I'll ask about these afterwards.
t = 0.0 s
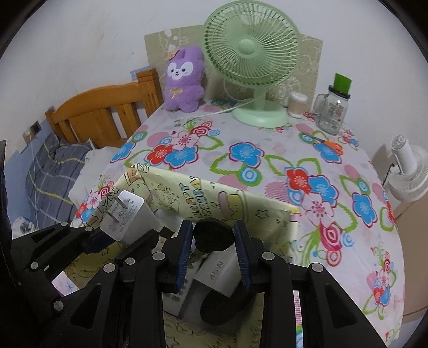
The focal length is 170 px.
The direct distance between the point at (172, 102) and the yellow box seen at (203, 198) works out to 41.6 centimeters.
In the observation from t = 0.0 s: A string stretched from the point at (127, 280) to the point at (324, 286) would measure 9.3 centimeters.
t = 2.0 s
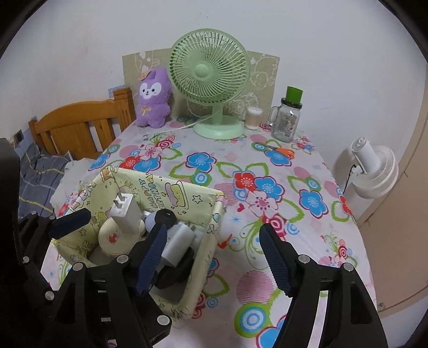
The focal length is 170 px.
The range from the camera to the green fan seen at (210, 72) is 32.3 centimeters.
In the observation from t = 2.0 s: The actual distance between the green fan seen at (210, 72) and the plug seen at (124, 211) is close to 34.2 centimeters.
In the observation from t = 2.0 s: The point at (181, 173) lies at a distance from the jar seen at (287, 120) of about 37.0 centimeters.
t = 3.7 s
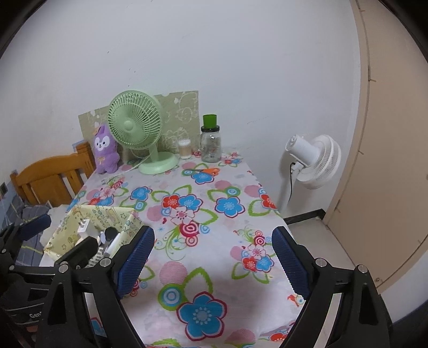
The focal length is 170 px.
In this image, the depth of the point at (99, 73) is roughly 47.7 centimeters.
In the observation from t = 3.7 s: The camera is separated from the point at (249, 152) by 82.8 centimeters.
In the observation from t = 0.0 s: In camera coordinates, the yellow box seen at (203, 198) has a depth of 17.7 centimeters.
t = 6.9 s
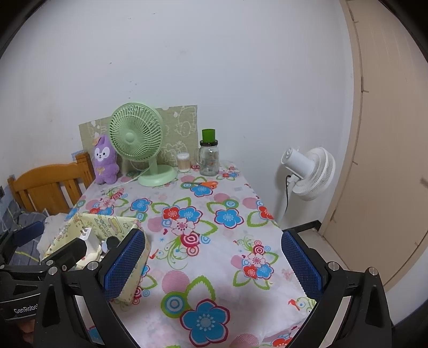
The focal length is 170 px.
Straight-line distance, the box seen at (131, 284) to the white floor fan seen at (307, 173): 80.7 centimeters.
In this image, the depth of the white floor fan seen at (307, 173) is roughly 70.7 centimeters.
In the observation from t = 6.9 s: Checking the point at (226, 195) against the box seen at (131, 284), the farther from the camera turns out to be the point at (226, 195).
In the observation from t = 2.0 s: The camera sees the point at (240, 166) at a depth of 40.1 centimeters.
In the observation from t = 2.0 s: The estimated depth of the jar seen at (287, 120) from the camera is 46.0 centimeters.
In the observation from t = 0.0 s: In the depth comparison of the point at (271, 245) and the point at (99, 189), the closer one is the point at (271, 245).
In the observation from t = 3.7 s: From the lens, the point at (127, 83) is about 54.5 centimeters away.
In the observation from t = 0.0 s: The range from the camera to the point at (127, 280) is 6.2 centimeters.
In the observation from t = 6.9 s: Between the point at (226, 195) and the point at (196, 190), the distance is 10.9 centimeters.
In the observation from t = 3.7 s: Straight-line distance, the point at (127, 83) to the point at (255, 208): 70.3 centimeters.
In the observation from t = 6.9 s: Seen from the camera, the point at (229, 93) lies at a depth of 66.4 centimeters.
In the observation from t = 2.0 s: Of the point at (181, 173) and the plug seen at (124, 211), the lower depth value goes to the plug seen at (124, 211).
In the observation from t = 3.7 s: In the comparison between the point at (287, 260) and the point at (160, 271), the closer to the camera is the point at (287, 260).
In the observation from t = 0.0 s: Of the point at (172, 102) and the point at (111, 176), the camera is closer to the point at (111, 176).
